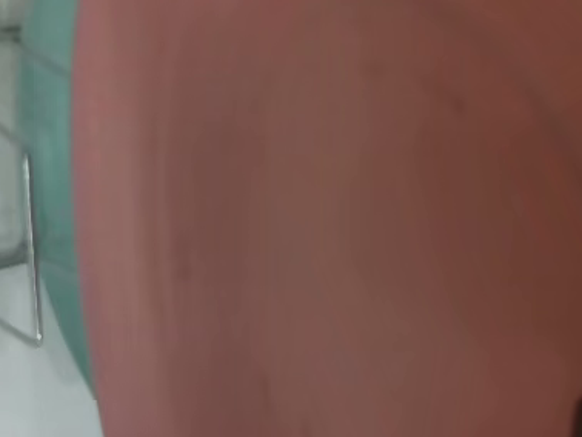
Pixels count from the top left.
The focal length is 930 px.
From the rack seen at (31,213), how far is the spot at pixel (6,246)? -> Somewhere around 1.6 cm.
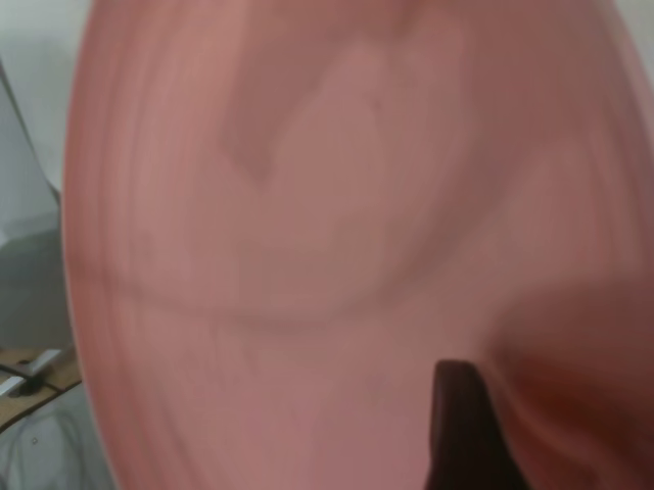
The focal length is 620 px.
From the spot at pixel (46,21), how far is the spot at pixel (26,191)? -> Somewhere around 12.3 cm.
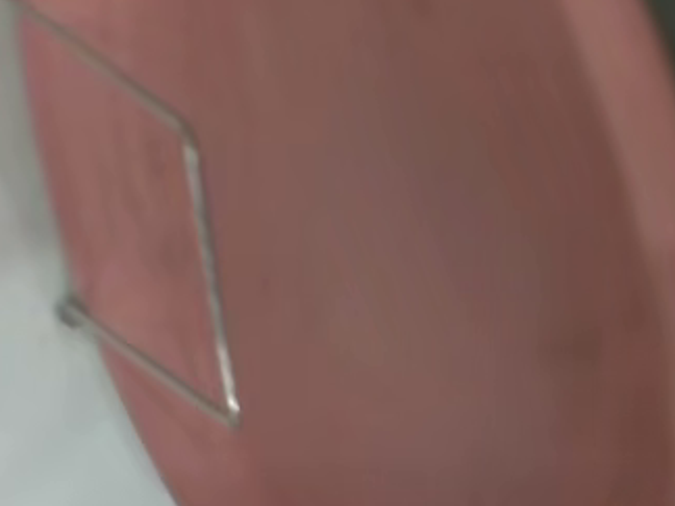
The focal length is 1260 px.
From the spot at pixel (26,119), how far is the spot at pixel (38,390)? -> Somewhere around 7.1 cm.
